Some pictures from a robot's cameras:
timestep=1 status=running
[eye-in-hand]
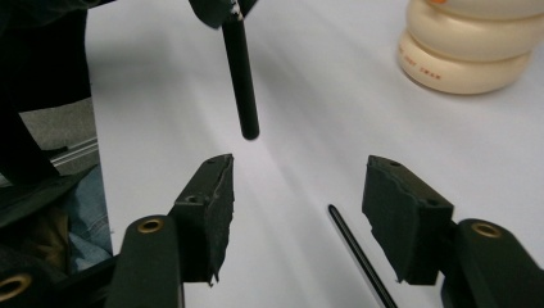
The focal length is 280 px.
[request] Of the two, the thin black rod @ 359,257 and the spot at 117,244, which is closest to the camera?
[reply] The thin black rod @ 359,257
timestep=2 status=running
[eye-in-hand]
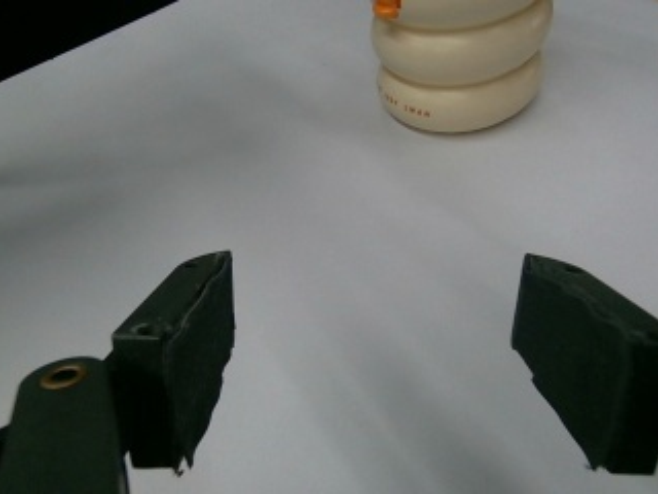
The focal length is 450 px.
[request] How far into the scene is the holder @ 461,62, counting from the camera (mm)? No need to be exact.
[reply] 236 mm
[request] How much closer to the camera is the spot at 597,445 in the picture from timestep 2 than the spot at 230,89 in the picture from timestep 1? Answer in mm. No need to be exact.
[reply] 214 mm
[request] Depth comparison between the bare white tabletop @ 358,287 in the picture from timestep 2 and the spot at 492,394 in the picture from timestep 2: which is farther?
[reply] The bare white tabletop @ 358,287 in the picture from timestep 2
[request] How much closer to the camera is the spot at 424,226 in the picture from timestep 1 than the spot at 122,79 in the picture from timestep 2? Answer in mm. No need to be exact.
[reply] 362 mm
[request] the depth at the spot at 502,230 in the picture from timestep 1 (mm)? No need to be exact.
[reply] 64 mm
